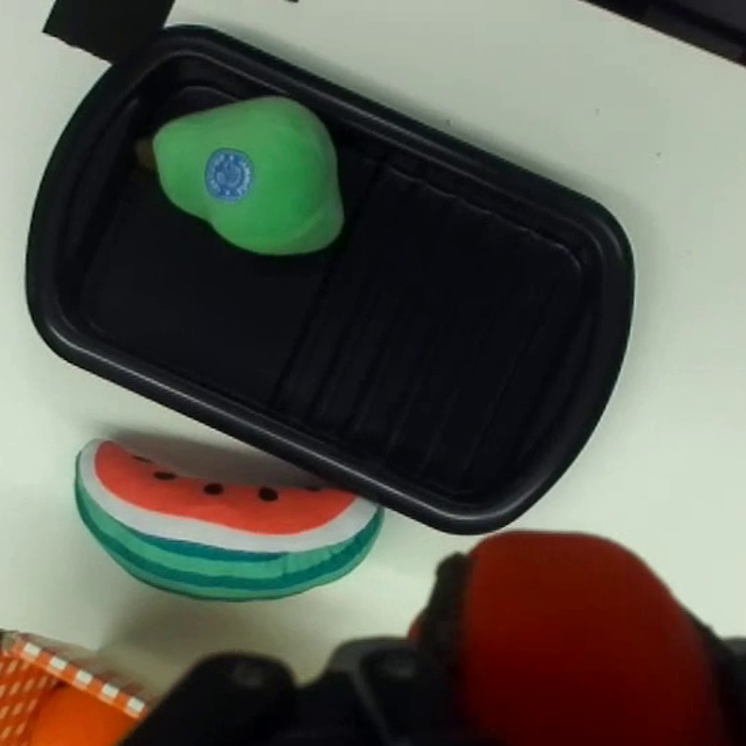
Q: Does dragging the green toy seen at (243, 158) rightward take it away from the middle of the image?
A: No.
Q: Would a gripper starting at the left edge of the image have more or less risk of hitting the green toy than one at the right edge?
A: More.
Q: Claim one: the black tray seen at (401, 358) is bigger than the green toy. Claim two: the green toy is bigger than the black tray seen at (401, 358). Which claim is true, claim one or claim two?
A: Claim one.
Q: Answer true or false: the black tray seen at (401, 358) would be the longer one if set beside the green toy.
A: True.
